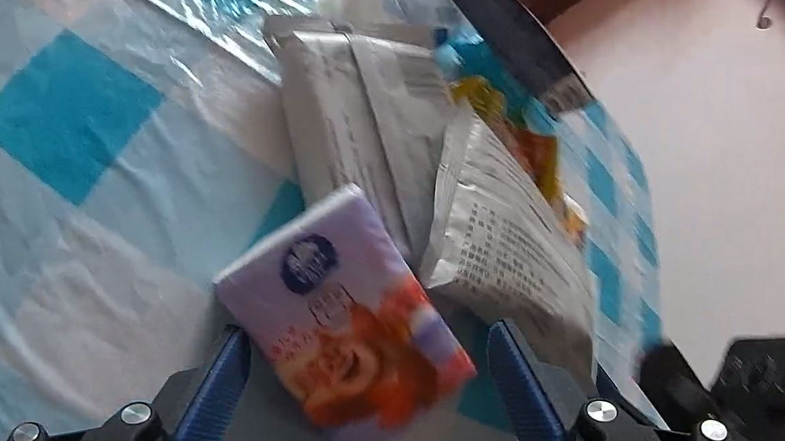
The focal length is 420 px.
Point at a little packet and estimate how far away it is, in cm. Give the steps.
Position in the image: (325, 294)
Edges: (277, 375), (413, 275)
Apparent size = √((413 - 277)² + (375 - 275)²) = 169 px
True size ≈ 4.9 cm
Depth = focal length · true size / apparent size = 420 · 4.9 / 169 = 12.2 cm
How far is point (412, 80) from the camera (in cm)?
18.3
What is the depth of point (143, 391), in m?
0.10
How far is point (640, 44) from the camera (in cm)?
94.0
